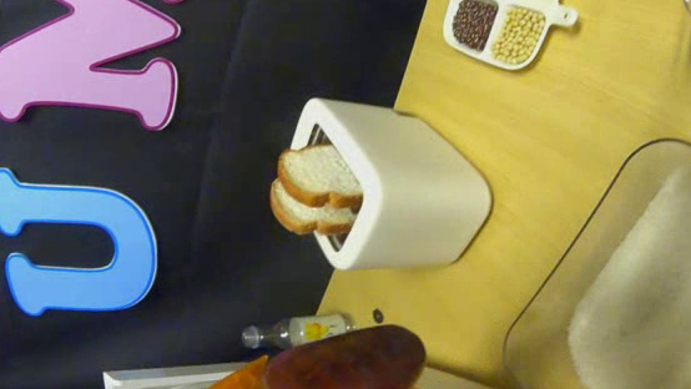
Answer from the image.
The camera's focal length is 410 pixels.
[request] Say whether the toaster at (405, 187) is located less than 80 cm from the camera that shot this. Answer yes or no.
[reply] Yes
